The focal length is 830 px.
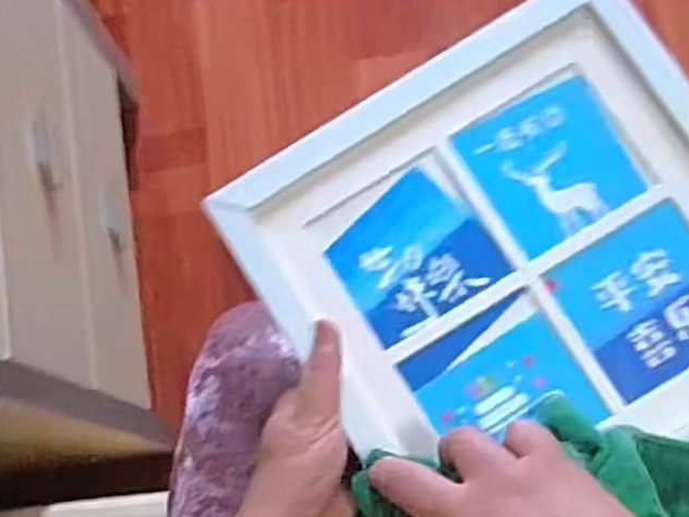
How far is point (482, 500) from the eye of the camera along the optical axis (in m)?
0.364

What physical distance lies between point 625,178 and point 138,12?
0.886 metres

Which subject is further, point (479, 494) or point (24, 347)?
point (24, 347)

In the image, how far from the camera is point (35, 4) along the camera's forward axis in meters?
0.823

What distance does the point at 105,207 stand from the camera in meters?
0.911

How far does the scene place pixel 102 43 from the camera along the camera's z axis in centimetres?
102.0

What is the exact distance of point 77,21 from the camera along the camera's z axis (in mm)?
951

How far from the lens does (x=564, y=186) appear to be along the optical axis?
0.518 m

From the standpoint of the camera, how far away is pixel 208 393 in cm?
54.2

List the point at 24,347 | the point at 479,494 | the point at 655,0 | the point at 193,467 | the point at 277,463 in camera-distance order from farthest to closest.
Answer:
1. the point at 655,0
2. the point at 24,347
3. the point at 193,467
4. the point at 277,463
5. the point at 479,494

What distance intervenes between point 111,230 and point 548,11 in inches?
21.67

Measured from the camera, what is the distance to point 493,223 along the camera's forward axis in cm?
50.7

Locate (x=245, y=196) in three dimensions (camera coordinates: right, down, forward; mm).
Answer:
(-60, -35, 508)

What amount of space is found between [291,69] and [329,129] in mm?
690

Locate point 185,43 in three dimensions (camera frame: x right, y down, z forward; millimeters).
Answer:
(-223, -289, 1207)

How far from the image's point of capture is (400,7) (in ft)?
3.904

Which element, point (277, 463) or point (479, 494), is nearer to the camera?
point (479, 494)

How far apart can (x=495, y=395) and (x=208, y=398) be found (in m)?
0.188

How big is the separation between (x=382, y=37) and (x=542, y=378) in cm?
78.8

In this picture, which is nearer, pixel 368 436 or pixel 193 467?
pixel 368 436

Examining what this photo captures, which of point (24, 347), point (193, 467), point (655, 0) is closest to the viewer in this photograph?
point (193, 467)

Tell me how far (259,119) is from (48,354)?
54.6 centimetres

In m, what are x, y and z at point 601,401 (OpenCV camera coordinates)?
(0.147, 0.084, 0.477)
